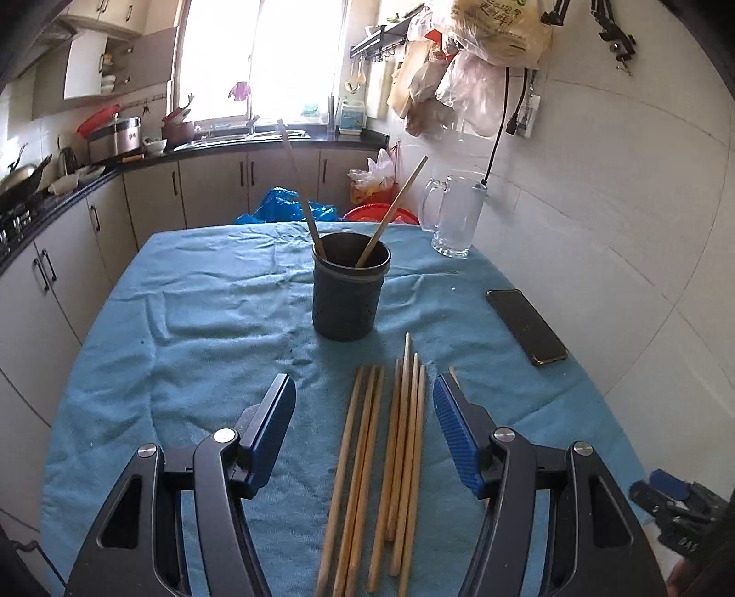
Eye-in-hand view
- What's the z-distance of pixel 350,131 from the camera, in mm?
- About 1564 mm.
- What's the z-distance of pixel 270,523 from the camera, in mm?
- About 161 mm.
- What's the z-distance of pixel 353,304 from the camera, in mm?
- About 293 mm.
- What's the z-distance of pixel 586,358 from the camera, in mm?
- About 439 mm.
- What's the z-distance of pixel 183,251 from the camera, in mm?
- About 433 mm.
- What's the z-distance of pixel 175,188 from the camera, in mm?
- About 1118 mm.
